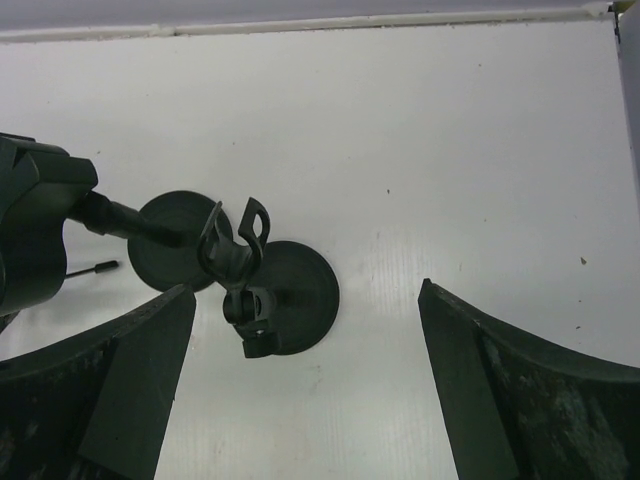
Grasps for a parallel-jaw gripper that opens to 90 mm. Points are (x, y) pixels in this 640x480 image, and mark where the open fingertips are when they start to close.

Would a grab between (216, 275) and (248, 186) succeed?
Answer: No

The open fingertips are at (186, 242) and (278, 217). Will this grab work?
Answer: Yes

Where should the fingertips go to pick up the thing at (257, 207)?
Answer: [[186, 280], [288, 256]]

